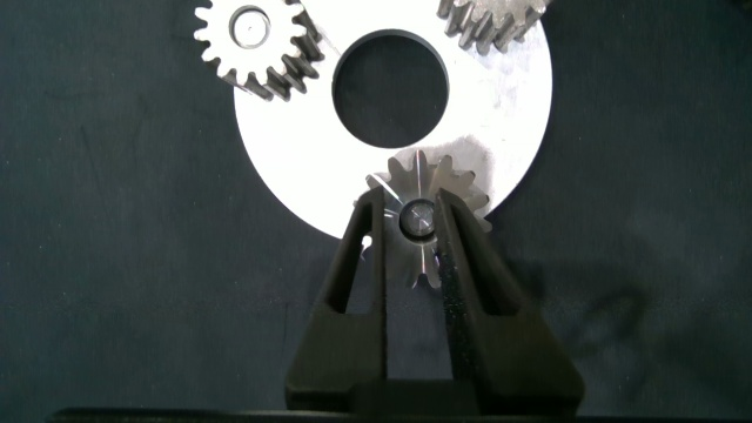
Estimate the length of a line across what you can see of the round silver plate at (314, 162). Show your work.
Real size ≈ 13.8 cm
Edges: (237, 118), (546, 118)
Size in pixels = 546 − 237 = 309 px
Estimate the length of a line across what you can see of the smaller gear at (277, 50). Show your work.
Real size ≈ 4.4 cm
Edges: (206, 50), (319, 50)
Size in pixels = 319 − 206 = 113 px
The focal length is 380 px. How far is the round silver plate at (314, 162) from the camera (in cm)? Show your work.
Depth = focal length × real size / size in pixels = 380 × 13.8 / 309 = 17.0 cm
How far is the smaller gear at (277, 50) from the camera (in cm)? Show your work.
Depth = focal length × real size / size in pixels = 380 × 4.4 / 113 = 14.8 cm
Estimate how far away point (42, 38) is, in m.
0.176
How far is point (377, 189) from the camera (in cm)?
12.8
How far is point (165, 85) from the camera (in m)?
0.177
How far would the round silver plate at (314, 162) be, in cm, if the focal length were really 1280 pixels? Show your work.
Depth = focal length × real size / size in pixels = 1280 × 13.8 / 309 = 57.2 cm
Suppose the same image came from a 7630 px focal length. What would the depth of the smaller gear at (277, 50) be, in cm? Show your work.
Depth = focal length × real size / size in pixels = 7630 × 4.4 / 113 = 297.1 cm
